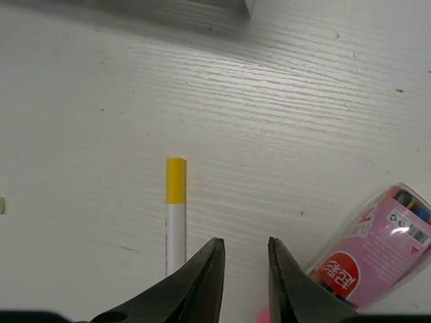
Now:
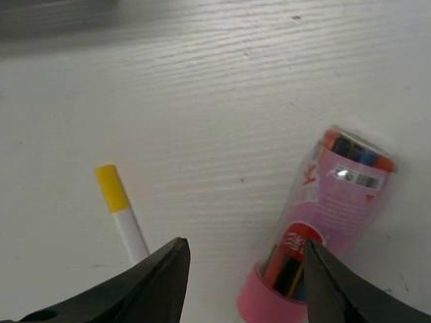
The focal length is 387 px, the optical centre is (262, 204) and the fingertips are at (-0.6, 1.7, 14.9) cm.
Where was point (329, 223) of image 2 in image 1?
[370, 260]
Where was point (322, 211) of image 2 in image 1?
[367, 247]
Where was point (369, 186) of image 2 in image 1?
[417, 239]
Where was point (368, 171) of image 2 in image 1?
[421, 225]
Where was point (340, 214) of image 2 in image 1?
[383, 255]
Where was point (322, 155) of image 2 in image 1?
[383, 200]
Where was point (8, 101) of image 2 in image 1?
[107, 69]
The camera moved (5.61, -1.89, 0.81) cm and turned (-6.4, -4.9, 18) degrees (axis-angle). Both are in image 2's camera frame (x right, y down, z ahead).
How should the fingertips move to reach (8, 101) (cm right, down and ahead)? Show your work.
Match in image 1: (107, 69)
Lens distortion: small
Without the rotation = (107, 69) rotated by (6.4, 4.9, -18) degrees = (98, 76)
Disparity in x = 98 - 8 = 90 px
Pixels from centre = 98 - 262 = -164 px
Depth = (focal length * move right - pixels from centre * move ahead) / disparity = (387 * 5.61 - (-164) * 0.81) / 90 = (2171.07 - (-132.84)) / 90 = 2303.91 / 90 = 25.6 cm
Right of the camera: about -17.0 cm
Down from the camera: about -6.9 cm
Offset = (right, down, depth) - fingertips = (-17.0, -6.9, 25.6) - (-0.6, 1.7, 14.9) = (-16.4, -8.6, 10.7) cm
Between the fingers? no
